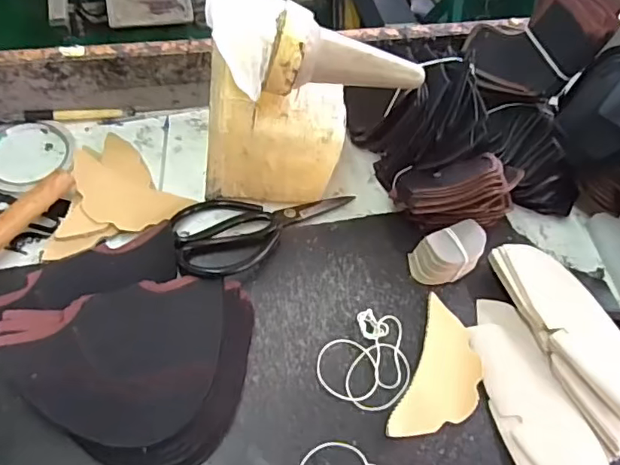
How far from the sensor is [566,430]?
17.88 inches

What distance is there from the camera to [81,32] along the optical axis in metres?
1.485

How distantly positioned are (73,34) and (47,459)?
1.356 m

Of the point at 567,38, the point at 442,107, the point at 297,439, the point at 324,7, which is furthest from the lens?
the point at 324,7

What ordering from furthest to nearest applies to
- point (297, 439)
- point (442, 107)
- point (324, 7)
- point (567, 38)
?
point (324, 7) → point (567, 38) → point (442, 107) → point (297, 439)

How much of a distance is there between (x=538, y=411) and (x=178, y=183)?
0.396m

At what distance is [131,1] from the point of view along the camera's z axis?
1.540 m

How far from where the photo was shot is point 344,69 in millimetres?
445

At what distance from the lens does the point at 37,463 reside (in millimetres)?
408

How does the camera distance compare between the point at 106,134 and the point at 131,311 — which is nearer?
the point at 131,311

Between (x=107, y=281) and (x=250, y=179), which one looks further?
(x=250, y=179)

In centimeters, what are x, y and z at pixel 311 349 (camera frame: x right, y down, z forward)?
(0.2, 10.3, 48.0)

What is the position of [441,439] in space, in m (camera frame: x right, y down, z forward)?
(0.109, 0.172, 0.455)

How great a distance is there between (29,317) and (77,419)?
3.49 inches

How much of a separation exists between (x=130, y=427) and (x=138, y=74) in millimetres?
339

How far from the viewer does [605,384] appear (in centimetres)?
46.2

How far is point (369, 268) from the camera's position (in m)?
0.526

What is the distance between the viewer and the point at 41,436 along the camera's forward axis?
412 millimetres

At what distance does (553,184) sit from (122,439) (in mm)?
484

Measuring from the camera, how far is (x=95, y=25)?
4.971 feet

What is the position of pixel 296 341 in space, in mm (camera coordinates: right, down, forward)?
(-12, 96, 481)

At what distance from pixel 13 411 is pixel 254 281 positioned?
22.0 cm

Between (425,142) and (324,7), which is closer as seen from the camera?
(425,142)
